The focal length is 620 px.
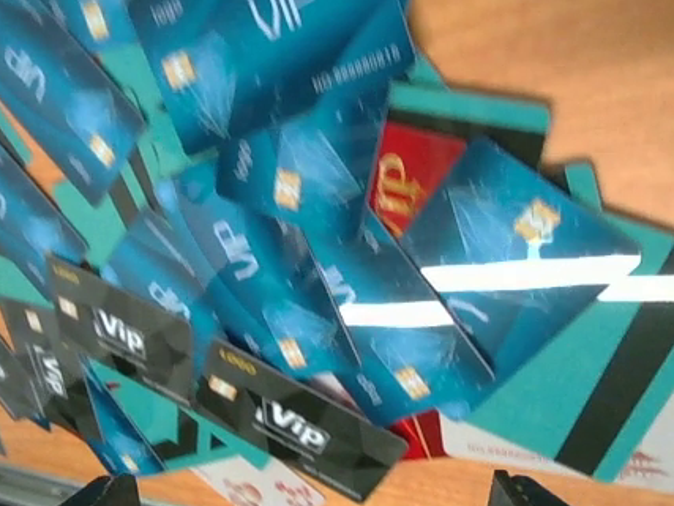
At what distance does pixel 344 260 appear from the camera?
0.657ft

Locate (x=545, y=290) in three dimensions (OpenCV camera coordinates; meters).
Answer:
(0.059, 0.011, 0.178)

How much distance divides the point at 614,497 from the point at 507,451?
3.6 cm

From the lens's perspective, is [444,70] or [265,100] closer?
[444,70]

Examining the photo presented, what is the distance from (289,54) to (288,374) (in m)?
0.12

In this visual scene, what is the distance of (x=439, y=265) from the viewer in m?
0.19

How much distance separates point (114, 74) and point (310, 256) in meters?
0.10

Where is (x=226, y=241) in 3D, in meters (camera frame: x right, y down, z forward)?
(-0.039, -0.004, 0.221)

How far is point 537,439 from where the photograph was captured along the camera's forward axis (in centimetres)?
20.1

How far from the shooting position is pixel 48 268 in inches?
11.23

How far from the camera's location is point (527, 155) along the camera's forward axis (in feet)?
0.54

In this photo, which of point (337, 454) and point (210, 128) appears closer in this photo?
point (210, 128)

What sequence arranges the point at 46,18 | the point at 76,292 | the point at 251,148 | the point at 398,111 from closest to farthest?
the point at 398,111
the point at 251,148
the point at 46,18
the point at 76,292

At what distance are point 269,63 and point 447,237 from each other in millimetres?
73

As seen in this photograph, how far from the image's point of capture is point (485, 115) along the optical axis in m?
0.17

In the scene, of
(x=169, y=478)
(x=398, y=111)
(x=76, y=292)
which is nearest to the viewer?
(x=398, y=111)

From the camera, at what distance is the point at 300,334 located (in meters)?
0.22

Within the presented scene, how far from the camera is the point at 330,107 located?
0.18 metres

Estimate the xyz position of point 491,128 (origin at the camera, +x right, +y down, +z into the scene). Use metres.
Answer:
(0.040, -0.033, 0.167)

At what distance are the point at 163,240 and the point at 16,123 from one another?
8.4 centimetres

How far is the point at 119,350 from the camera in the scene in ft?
0.94

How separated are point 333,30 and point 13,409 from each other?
321 millimetres

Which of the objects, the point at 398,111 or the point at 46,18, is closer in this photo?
the point at 398,111
